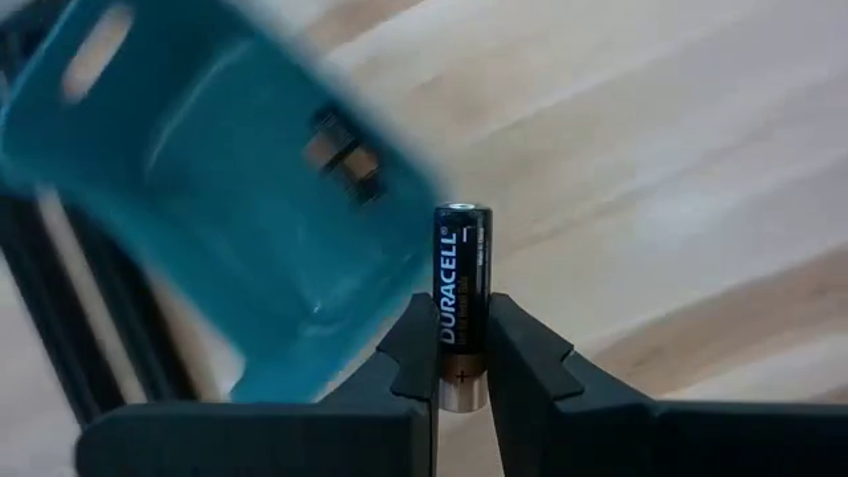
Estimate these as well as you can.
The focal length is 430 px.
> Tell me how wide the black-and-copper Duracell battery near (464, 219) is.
1.1 cm
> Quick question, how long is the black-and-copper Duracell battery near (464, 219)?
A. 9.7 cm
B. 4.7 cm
B
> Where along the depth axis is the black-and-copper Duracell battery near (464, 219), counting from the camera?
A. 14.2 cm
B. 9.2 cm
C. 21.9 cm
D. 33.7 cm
B
